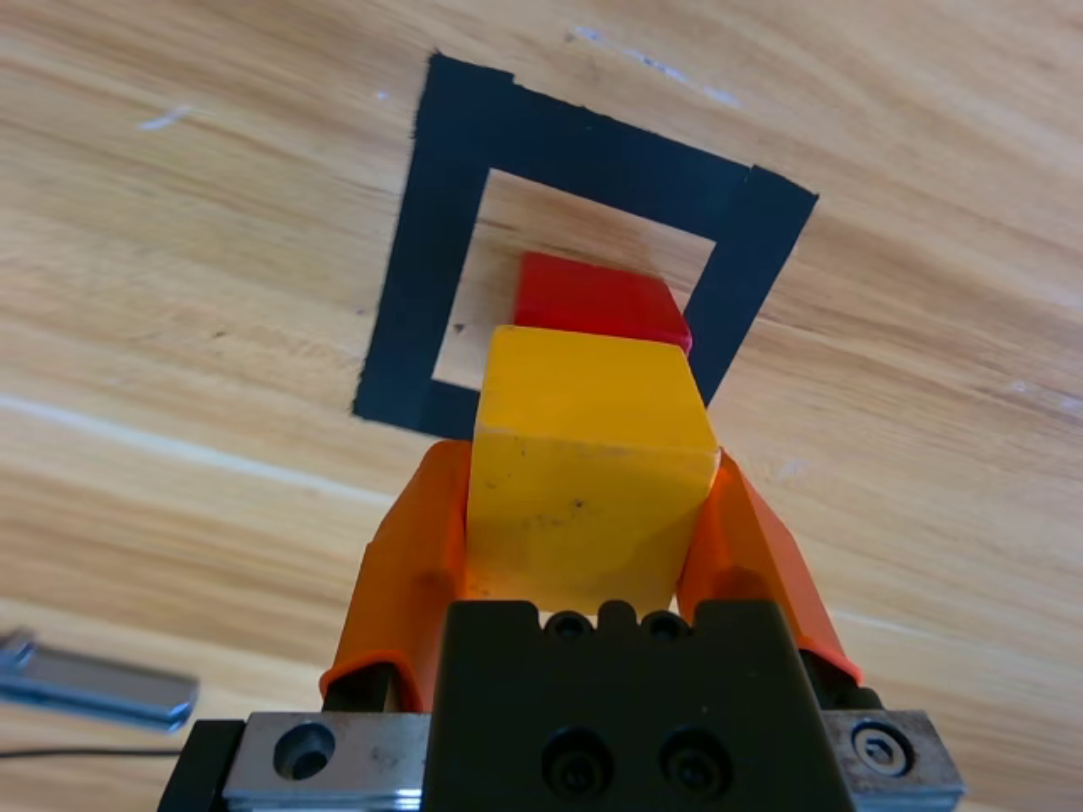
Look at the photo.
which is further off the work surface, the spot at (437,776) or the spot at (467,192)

spot at (437,776)

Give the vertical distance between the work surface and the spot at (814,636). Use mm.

111

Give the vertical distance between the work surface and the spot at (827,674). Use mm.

114

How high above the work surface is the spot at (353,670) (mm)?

115

